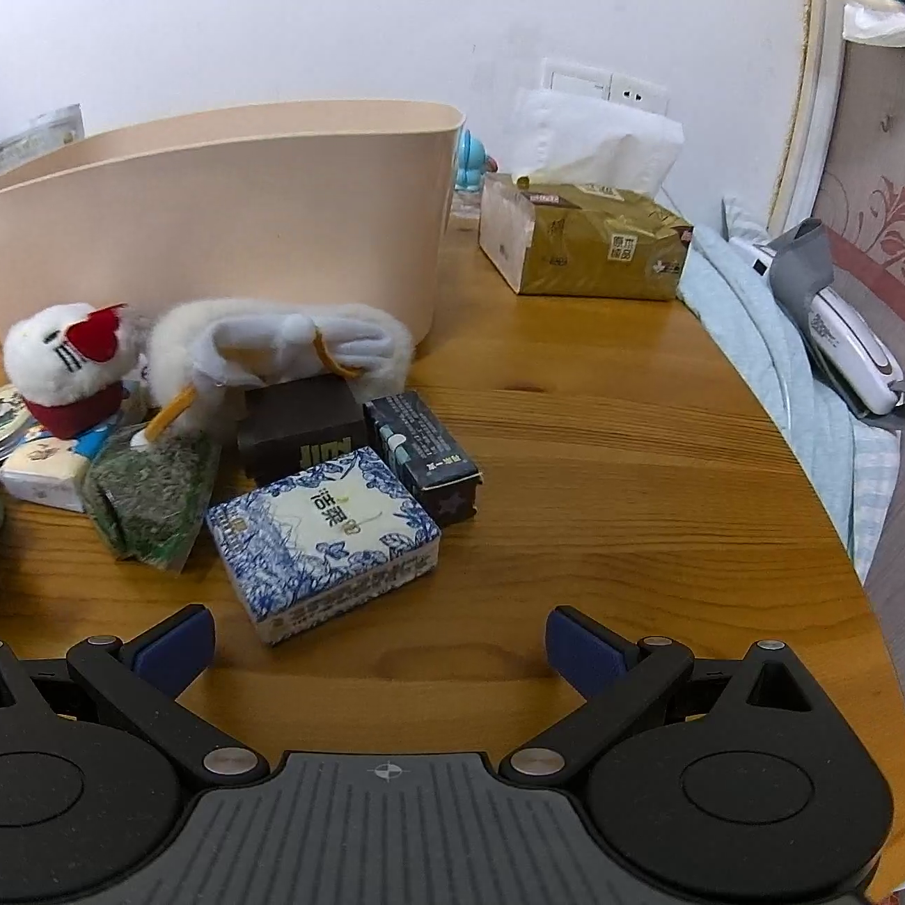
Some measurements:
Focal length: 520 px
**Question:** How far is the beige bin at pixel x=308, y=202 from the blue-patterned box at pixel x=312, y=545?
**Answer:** 0.133 metres

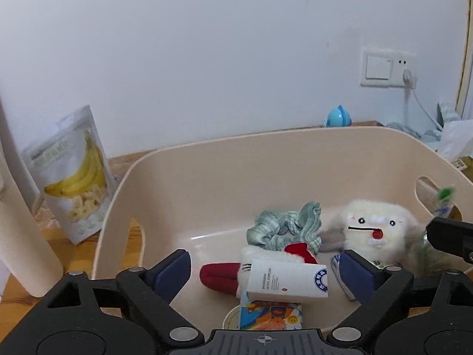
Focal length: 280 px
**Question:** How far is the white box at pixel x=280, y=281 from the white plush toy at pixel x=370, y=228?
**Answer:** 0.100 metres

